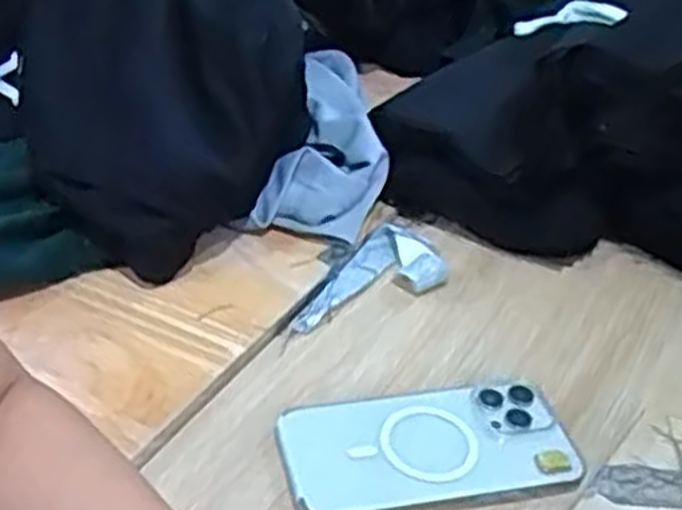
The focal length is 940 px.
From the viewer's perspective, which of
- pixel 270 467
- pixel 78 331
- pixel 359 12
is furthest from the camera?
pixel 359 12

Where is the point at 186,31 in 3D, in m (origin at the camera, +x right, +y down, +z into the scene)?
(-0.112, -0.162, 0.669)

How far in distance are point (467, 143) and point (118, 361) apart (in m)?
0.308

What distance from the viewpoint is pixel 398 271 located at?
666 mm

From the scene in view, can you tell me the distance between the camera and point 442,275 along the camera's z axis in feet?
2.163

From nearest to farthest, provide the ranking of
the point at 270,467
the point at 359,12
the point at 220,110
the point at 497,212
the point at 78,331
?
the point at 270,467, the point at 78,331, the point at 220,110, the point at 497,212, the point at 359,12

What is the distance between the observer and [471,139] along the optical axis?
2.335 feet

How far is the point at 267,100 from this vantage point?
64.0 cm

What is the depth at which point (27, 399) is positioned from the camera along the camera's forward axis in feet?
1.136

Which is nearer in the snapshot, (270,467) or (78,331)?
(270,467)

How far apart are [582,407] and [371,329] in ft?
0.456

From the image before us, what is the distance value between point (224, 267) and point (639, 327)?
285 mm

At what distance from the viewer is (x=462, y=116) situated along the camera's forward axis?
0.736 metres

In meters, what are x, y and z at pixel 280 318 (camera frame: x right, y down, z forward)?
(-0.040, 0.041, 0.617)

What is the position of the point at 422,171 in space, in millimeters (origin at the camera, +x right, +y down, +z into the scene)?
(61, -64, 721)

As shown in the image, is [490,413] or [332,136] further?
[332,136]

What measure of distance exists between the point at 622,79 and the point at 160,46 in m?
0.322

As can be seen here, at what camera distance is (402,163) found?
0.730m

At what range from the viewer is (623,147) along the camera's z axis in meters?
0.660

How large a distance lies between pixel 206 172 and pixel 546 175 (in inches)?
9.76

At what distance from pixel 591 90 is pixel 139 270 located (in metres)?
0.333

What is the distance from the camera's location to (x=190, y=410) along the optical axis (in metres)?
0.550

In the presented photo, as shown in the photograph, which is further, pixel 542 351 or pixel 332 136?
pixel 332 136
